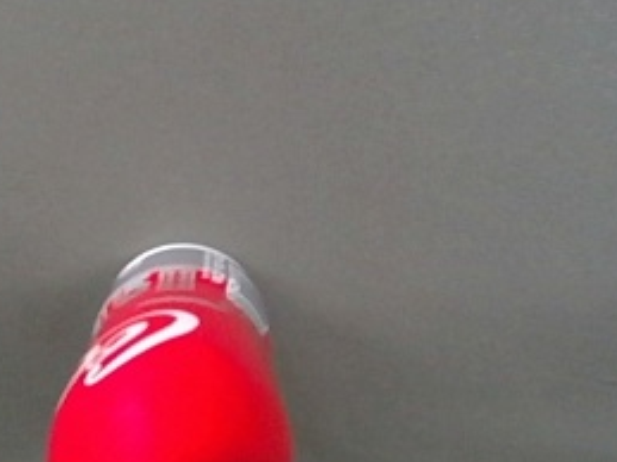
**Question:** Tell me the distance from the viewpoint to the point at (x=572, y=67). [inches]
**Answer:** 11.6

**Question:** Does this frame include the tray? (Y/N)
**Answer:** N

